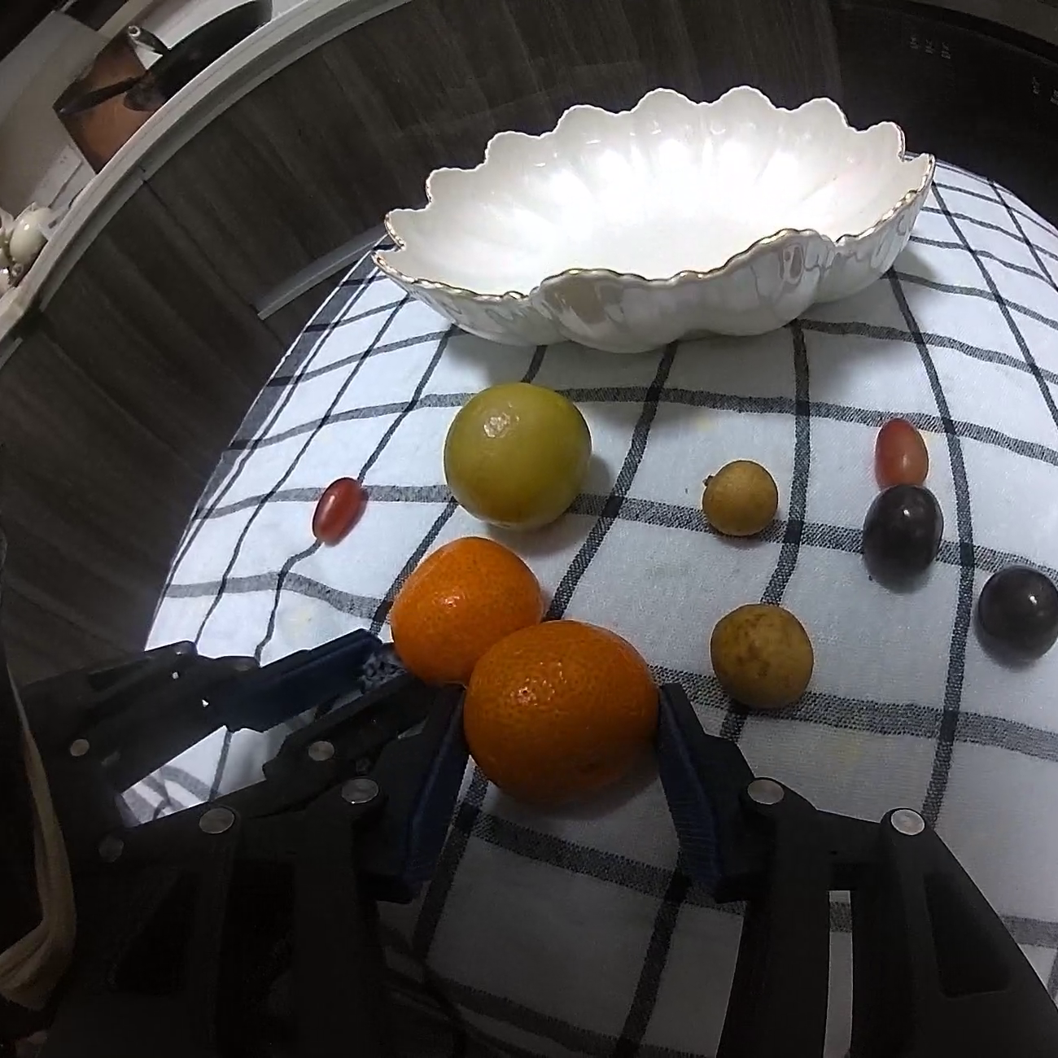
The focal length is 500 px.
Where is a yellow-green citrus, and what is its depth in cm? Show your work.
Pixel: (518, 455)
Edges: (496, 526), (536, 385)
Span in the image = √((536 - 496)² + (526 - 385)²) = 147 px
Physical span ≈ 4.5 cm
Depth = focal length · physical span / span in the image = 500 · 4.5 / 147 = 15.3 cm
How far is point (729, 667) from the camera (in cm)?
11.4
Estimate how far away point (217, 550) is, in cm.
23.5
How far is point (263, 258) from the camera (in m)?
0.567
